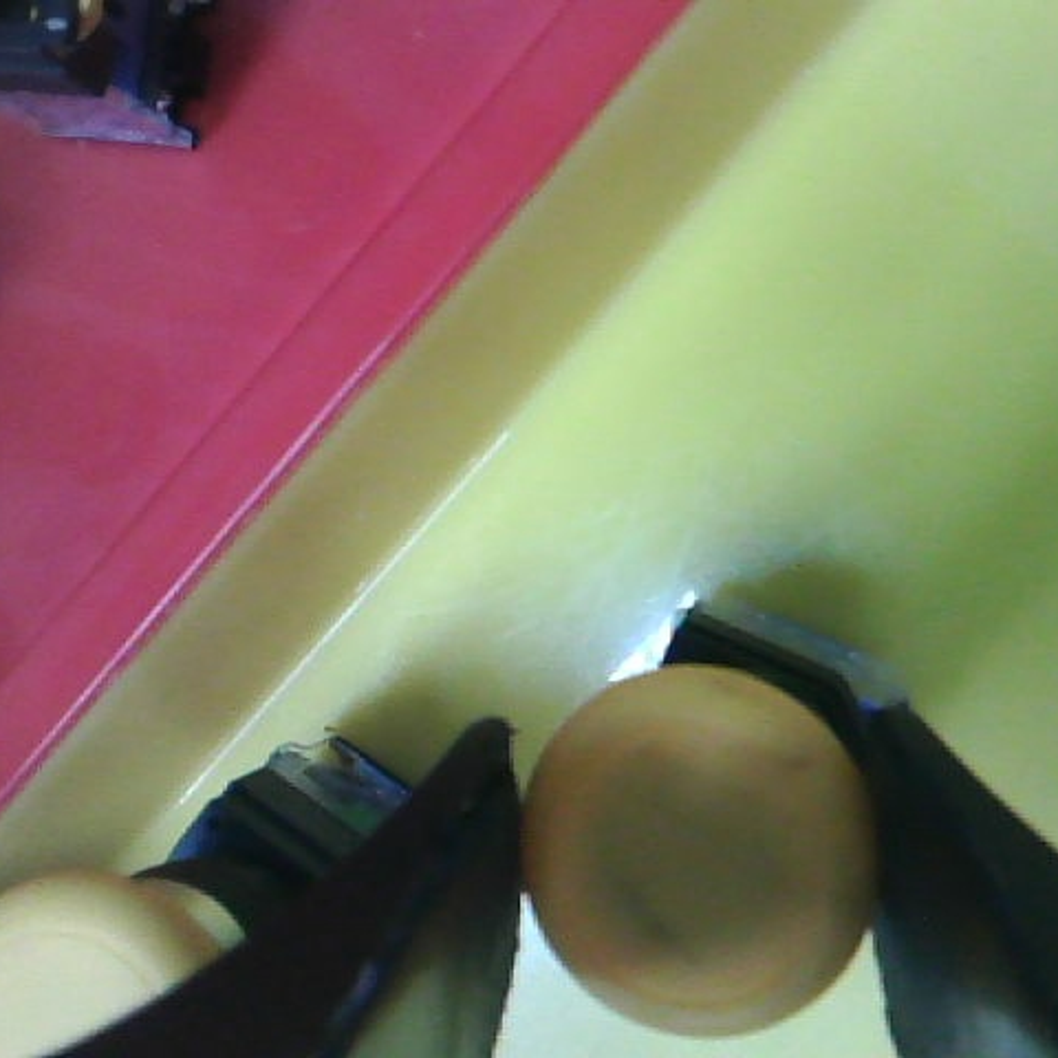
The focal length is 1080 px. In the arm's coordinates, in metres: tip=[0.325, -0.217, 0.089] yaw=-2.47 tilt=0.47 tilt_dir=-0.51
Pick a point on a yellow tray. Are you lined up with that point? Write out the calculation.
Yellow tray: pixel (955, 331)
Going straight down, the gripper lands at: (715, 801)
Gap right in the image ≈ 0.030 m
Gap up in the image ≈ 0.065 m
Image right, in the arm's axes = (cos(yaw), sin(yaw)) = (cos(-2.47), sin(-2.47)) = (-0.783, -0.622)
Image up, in the arm's axes = (-sin(yaw), cos(yaw)) = (0.622, -0.783)
Move = gap right × image right + gap up × image up = 0.030 × (-0.783, -0.622) + 0.065 × (0.622, -0.783) = (0.017, -0.070) m
New position = tip + move = (0.325, -0.217) + (0.017, -0.070) = (0.342, -0.287) m
Distance to move = √(0.017² + (-0.070)²) = 0.072 m
Lined up (within 0.02 m)? 0.072 ≥ 0.02, so no
